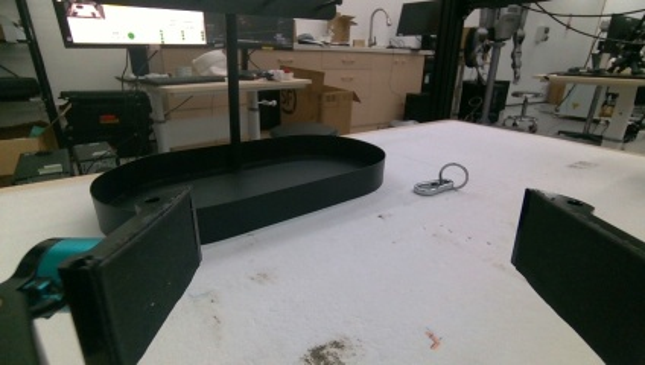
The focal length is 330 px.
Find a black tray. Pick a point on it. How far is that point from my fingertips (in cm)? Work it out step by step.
Where the fingertips would meet: at (350, 204), depth ≈ 11.4 cm
Black tray: at (260, 181), depth ≈ 37.0 cm
Forward = object depth - fingertip depth = 37.0 - 11.4 = 25.6 cm
Right of the fingertips ≈ -7.9 cm
Down from the fingertips ≈ -0.8 cm
Distance = √(forward² + right² + down²) = √(25.6² + (-7.9)² + (-0.8)²) = 26.8 cm
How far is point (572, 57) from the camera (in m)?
3.87
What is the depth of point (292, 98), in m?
2.49
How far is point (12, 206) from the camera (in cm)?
30.4
